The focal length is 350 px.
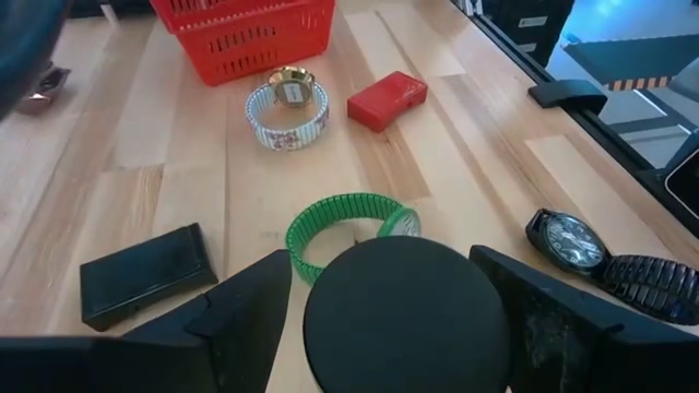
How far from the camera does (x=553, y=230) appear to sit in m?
0.194

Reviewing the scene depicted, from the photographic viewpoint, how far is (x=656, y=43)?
2084 mm

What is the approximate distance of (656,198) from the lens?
0.745ft

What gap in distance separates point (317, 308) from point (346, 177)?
0.570 feet

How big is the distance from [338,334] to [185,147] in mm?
241

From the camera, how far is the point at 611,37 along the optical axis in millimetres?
2111

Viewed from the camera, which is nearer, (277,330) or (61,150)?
(277,330)

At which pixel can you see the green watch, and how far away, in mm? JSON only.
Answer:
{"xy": [346, 224], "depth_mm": 218}

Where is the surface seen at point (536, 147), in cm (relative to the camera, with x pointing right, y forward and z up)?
(13.8, 26.2, 3.9)

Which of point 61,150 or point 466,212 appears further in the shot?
point 61,150

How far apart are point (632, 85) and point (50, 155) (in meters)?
2.334

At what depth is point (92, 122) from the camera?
289 millimetres

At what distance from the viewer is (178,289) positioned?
18.2cm

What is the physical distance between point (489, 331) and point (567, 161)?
22.7cm

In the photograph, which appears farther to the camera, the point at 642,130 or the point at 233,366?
the point at 642,130

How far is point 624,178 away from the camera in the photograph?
24.0cm

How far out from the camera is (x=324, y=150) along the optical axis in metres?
0.264

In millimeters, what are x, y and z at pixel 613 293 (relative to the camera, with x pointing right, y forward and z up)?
(137, 183, -49)
